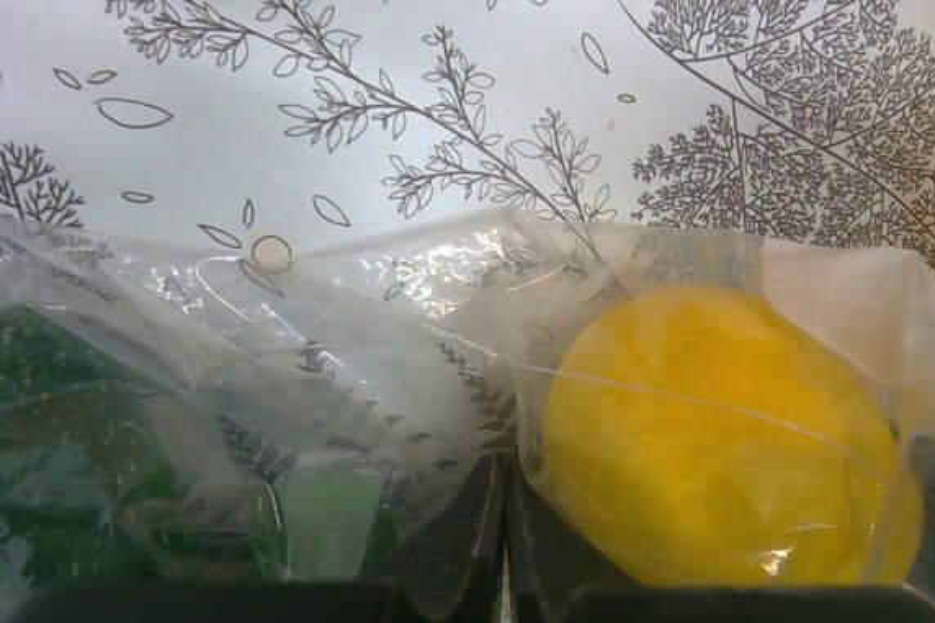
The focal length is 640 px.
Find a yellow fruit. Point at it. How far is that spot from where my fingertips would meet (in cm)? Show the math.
Where the fingertips would meet: at (504, 476), depth: about 14.9 cm
Yellow fruit: at (731, 458), depth: about 12.5 cm
Forward = object depth - fingertip depth = 12.5 - 14.9 = -2.4 cm
Right of the fingertips: about 4.5 cm
Down from the fingertips: about -0.6 cm
Total distance = sqrt(forward^2 + right^2 + down^2) = sqrt((-2.4)^2 + 4.5^2 + (-0.6)^2) = 5.1 cm
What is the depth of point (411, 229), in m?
0.131
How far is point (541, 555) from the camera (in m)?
0.089
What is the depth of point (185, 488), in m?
0.134
